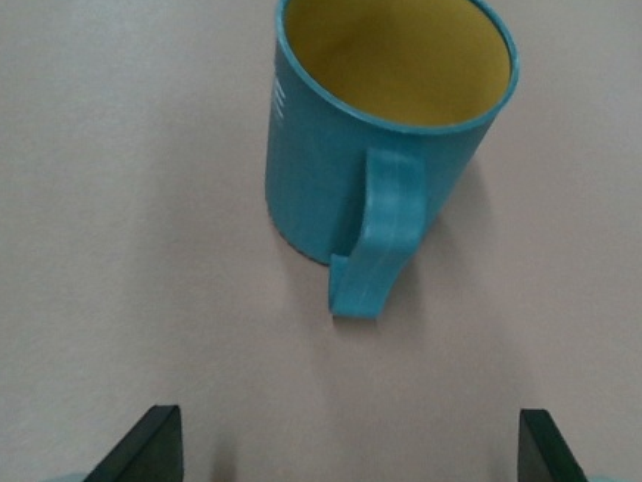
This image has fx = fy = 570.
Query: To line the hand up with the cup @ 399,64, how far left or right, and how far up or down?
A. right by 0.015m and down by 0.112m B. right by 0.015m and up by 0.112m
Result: B. right by 0.015m and up by 0.112m
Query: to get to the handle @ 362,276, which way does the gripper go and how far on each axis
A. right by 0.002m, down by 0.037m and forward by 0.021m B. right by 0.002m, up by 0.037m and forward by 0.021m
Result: B. right by 0.002m, up by 0.037m and forward by 0.021m
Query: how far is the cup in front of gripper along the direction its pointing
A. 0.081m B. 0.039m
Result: A. 0.081m
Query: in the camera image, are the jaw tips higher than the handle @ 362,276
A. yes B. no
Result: B. no
